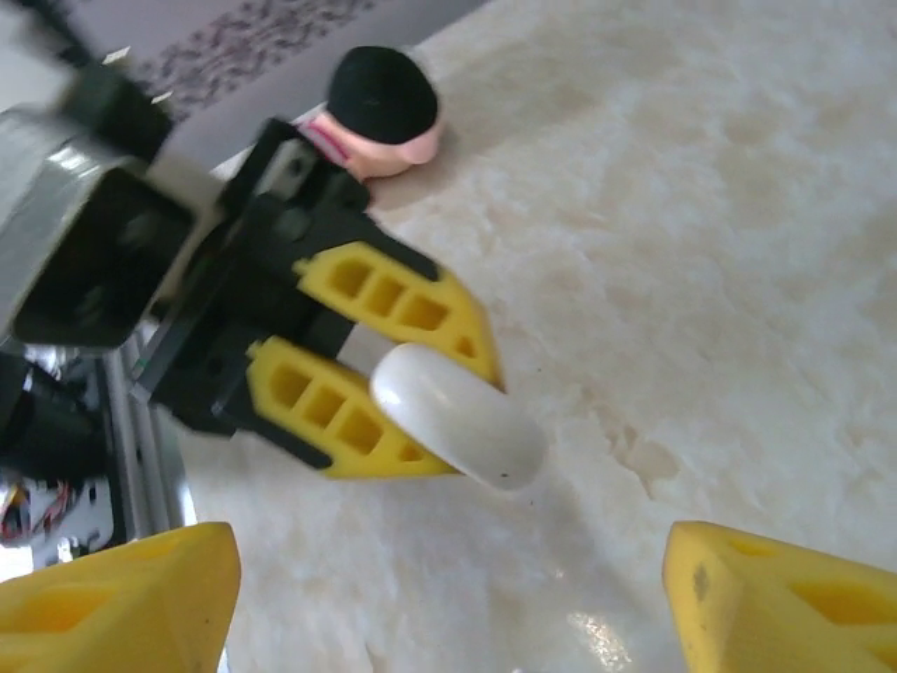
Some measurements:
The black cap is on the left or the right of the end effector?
Pretty sure it's left.
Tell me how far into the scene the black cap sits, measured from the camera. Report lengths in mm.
Maybe 442 millimeters.
